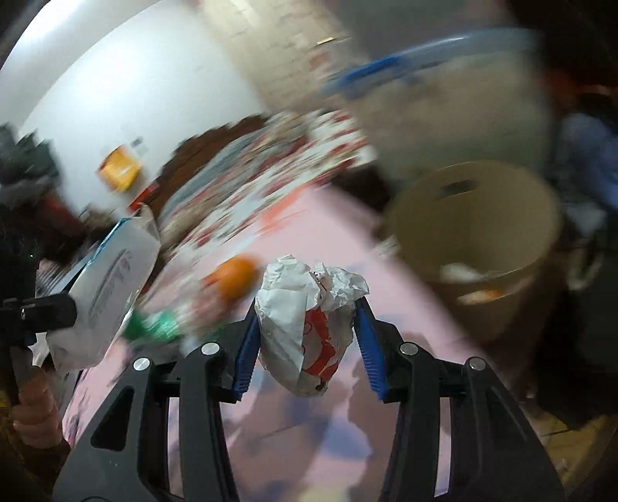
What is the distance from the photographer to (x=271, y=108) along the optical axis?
2226 millimetres

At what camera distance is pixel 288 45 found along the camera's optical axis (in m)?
1.20

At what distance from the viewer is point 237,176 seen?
4.917ft

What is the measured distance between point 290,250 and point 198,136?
2354 mm

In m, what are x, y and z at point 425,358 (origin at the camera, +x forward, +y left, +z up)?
(0.069, -0.040, -0.038)

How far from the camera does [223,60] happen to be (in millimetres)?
1888

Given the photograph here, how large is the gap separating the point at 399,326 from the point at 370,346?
91 millimetres

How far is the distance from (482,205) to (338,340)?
0.33 metres

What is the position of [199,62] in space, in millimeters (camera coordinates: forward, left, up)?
(1794, 1188, 2017)

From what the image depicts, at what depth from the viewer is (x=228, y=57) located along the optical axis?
6.203 ft

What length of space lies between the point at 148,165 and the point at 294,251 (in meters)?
2.47

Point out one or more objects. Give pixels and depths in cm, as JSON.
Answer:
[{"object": "tan round trash bin", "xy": [475, 236], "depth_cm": 31.6}]

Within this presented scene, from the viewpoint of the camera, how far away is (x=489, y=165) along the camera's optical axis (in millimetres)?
247

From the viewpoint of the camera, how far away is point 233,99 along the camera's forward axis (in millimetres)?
2110

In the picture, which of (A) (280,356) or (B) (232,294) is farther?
(B) (232,294)

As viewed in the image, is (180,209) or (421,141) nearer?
(421,141)

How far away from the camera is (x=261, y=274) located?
1.125 ft

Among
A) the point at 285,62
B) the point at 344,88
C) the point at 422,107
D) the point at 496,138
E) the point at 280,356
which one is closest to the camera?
the point at 280,356
